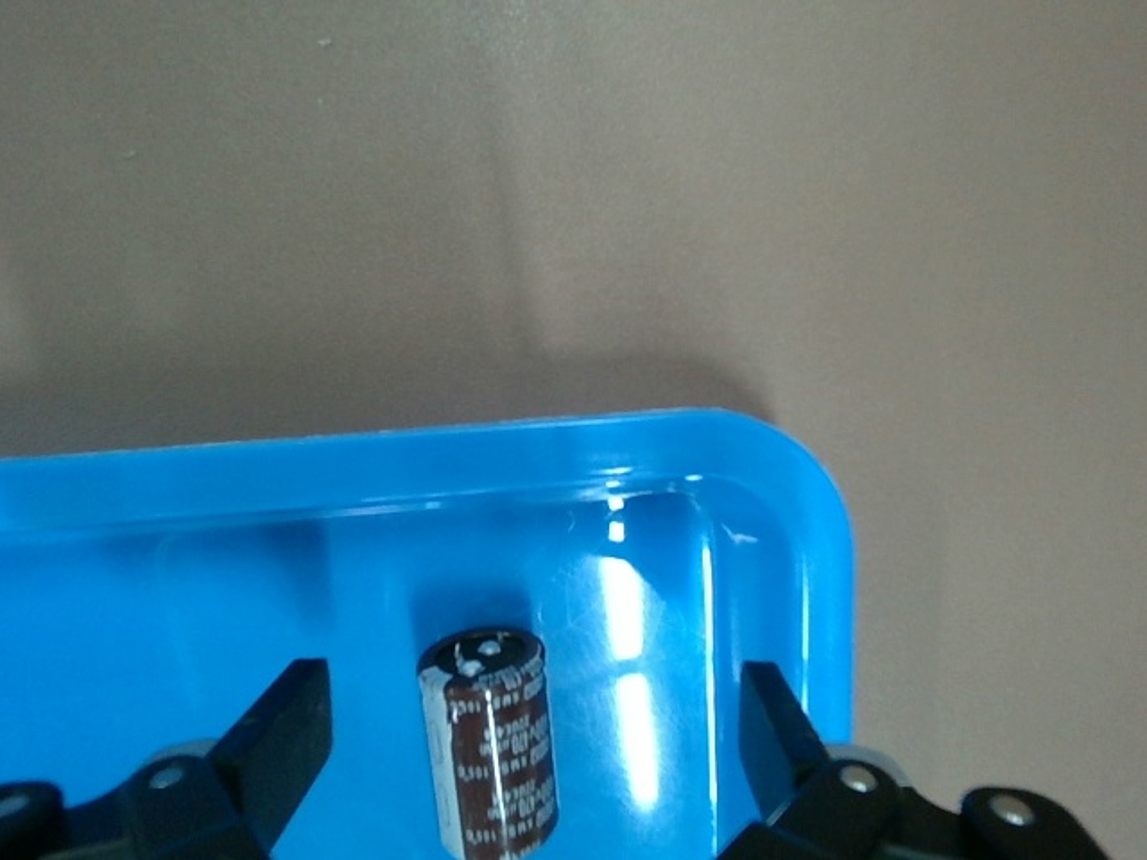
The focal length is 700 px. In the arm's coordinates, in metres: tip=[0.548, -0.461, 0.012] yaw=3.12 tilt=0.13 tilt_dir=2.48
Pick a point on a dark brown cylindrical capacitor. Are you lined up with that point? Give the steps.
Dark brown cylindrical capacitor: pixel (488, 751)
Where the gripper would land: (535, 700)
Gap right in the image: about -0.011 m
Gap up in the image: about -0.005 m
Image right, in the arm's axes = (cos(yaw), sin(yaw)) = (cos(3.12), sin(3.12)) = (-1.000, 0.022)
Image up, in the arm's axes = (-sin(yaw), cos(yaw)) = (-0.022, -1.000)
Move = gap right * image right + gap up * image up = -0.011 * (-1.000, 0.022) + (-0.005) * (-0.022, -1.000) = (0.011, 0.005) m
New position = tip + move = (0.548, -0.461) + (0.011, 0.005) = (0.559, -0.456) m
Distance to move = sqrt(0.011^2 + 0.005^2) = 0.012 m
Lined up (within 0.02 m)? 0.012 < 0.02, so yes
